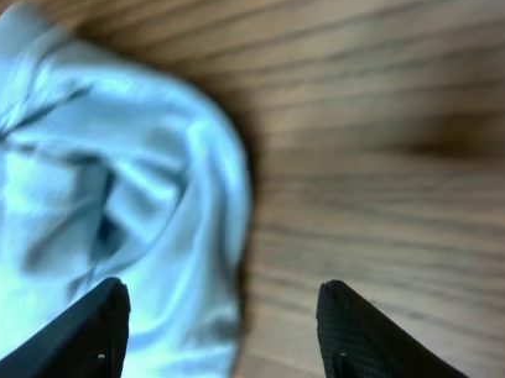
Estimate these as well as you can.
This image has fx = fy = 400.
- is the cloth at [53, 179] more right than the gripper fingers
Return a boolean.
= false
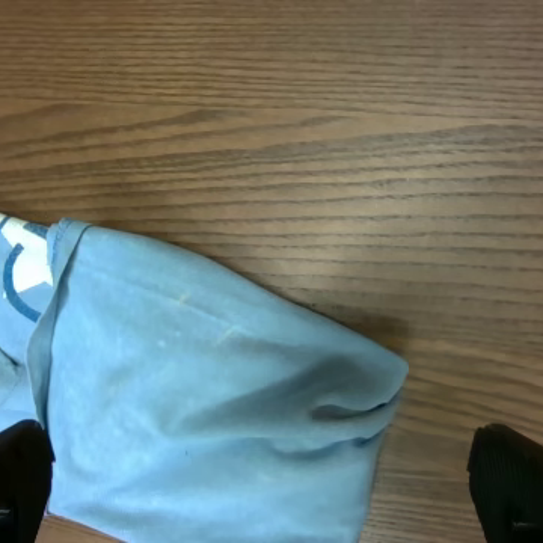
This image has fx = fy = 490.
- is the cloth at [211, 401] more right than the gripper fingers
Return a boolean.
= false
